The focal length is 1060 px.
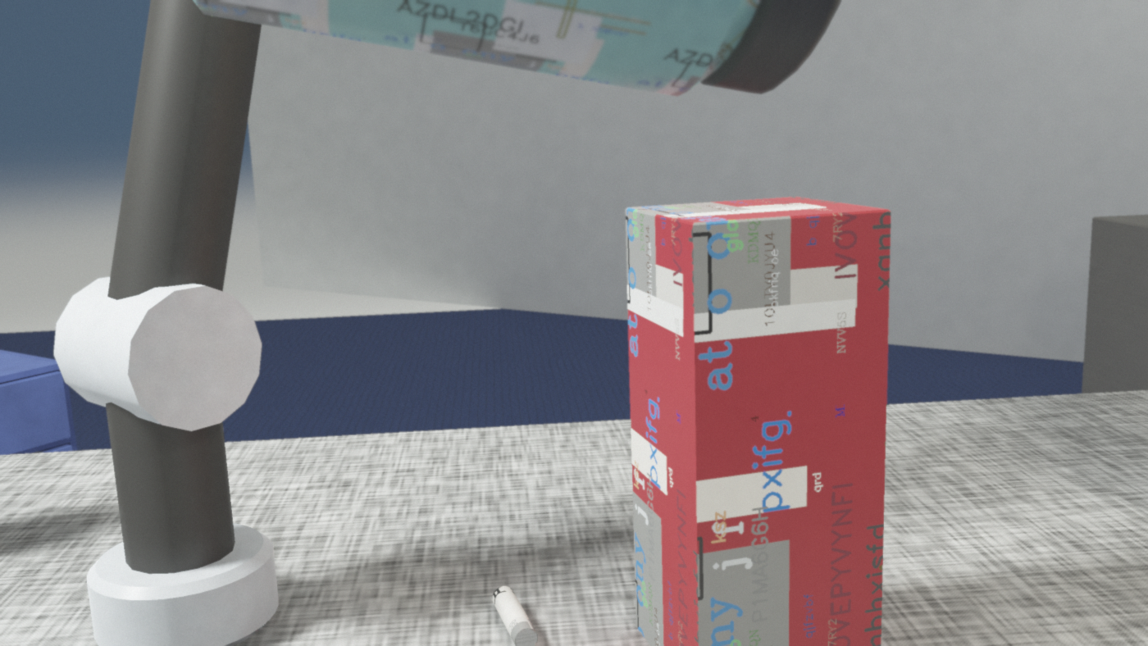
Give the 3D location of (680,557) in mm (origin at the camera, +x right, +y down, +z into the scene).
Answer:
(41, 90, 407)

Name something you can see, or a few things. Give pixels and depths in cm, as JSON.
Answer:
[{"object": "battery", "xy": [514, 617], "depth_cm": 46.2}]

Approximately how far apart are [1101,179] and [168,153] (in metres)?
3.683

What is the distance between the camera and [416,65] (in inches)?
201.56

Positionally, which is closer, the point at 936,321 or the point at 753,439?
the point at 753,439

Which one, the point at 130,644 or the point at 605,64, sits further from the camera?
the point at 130,644

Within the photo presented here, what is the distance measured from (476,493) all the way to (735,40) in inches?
18.85

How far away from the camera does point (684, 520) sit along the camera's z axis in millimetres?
399

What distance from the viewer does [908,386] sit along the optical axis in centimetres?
344.9

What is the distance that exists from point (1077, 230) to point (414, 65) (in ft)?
10.043

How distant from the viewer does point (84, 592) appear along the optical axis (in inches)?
20.71

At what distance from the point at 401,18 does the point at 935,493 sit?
51.2 cm

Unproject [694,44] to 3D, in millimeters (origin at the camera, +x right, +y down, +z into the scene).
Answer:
(22, -51, 195)

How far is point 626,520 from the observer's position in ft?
1.943

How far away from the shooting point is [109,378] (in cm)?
43.4

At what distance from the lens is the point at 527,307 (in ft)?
16.430

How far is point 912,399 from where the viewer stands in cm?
329.6

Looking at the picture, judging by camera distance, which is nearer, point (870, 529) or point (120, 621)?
point (870, 529)
